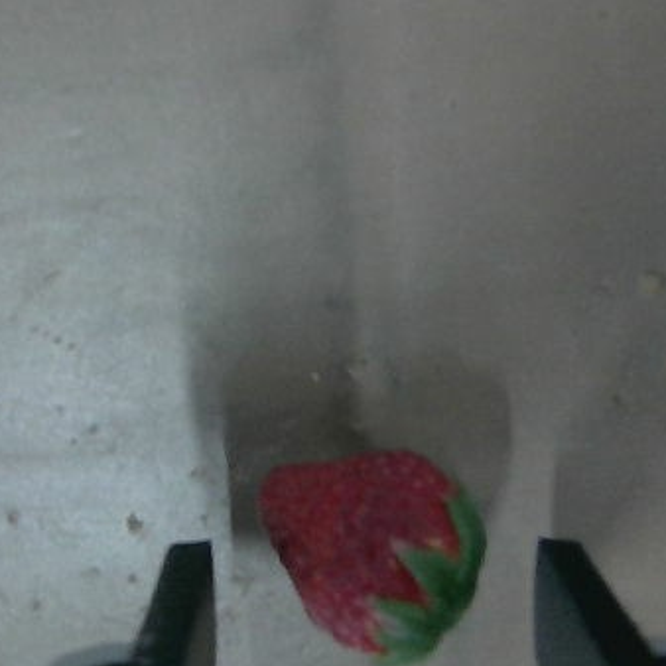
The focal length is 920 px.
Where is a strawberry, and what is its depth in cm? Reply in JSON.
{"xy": [377, 538], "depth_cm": 14.7}
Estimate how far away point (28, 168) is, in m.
0.16
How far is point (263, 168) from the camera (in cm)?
15.6
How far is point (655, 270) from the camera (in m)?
0.16
